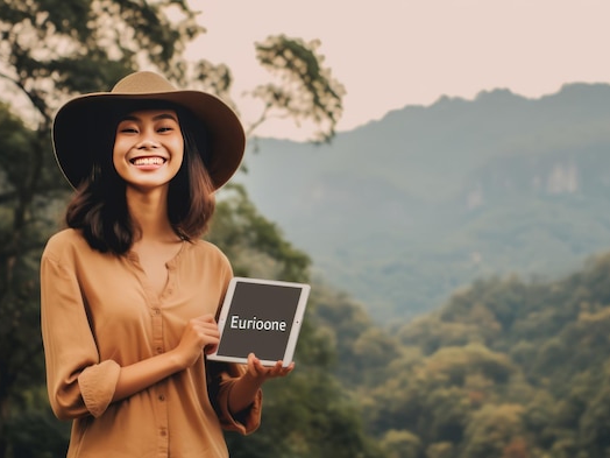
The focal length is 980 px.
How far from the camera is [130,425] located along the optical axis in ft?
6.03

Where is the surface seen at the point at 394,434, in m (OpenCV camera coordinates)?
(4.02, 9.25, 44.03)

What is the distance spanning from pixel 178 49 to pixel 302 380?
5708 millimetres

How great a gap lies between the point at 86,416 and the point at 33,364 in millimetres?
11154

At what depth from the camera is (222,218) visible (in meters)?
15.3

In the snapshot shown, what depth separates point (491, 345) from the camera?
6215 cm

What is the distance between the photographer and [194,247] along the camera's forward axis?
203 cm

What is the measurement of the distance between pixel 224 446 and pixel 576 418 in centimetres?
4036

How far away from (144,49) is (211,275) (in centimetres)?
1172

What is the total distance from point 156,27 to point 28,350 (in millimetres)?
4556

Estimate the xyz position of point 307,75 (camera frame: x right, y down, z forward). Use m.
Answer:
(0.04, -2.29, 14.52)

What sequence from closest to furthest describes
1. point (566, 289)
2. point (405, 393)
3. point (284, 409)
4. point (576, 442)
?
point (284, 409), point (576, 442), point (405, 393), point (566, 289)

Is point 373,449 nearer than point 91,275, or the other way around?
point 91,275

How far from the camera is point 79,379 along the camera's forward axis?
1774 millimetres

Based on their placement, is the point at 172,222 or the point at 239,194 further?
the point at 239,194

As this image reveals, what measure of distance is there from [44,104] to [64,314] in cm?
1070

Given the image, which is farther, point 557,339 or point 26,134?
point 557,339

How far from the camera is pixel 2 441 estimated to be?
38.8 ft

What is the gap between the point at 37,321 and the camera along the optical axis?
12.7m

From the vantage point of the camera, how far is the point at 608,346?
48.0 metres

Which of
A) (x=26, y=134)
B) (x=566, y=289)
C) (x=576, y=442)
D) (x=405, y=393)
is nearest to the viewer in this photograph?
(x=26, y=134)

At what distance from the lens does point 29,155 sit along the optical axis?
12773 mm

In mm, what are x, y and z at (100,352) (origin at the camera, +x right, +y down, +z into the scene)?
(-386, 233, 1853)
